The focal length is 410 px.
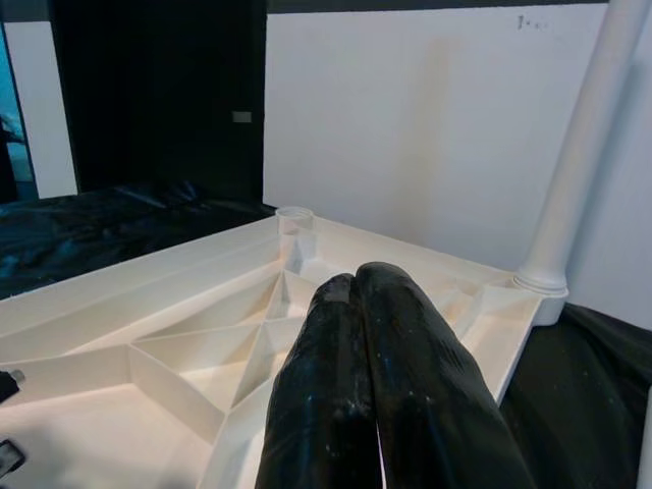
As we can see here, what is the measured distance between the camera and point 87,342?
11.60 inches

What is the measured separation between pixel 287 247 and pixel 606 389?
321mm

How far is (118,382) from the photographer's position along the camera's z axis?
0.849ft

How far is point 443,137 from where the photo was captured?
543 millimetres

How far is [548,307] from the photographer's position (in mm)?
394

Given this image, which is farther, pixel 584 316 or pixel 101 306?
pixel 584 316

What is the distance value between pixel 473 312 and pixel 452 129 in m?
0.261

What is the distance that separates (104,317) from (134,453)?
0.406 feet

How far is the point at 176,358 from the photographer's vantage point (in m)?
0.276

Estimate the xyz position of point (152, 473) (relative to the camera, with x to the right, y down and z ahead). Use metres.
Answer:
(-0.089, 0.118, 0.208)

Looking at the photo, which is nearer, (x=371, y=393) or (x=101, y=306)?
(x=371, y=393)

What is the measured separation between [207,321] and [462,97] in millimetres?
404

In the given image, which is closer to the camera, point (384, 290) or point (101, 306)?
point (384, 290)

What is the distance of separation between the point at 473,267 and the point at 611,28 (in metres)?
0.231

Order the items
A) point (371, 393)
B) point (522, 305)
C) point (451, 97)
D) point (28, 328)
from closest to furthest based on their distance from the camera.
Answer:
point (371, 393) < point (28, 328) < point (522, 305) < point (451, 97)

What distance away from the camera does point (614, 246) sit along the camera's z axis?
16.91 inches

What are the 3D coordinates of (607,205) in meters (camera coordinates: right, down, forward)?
(0.287, -0.034, 0.425)

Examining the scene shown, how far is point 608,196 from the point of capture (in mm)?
423

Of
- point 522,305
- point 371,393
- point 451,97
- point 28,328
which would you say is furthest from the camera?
point 451,97

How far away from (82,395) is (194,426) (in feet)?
0.244

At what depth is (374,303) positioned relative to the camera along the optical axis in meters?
0.075

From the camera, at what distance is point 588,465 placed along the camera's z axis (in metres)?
0.267

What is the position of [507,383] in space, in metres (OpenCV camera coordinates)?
(0.130, 0.105, 0.299)
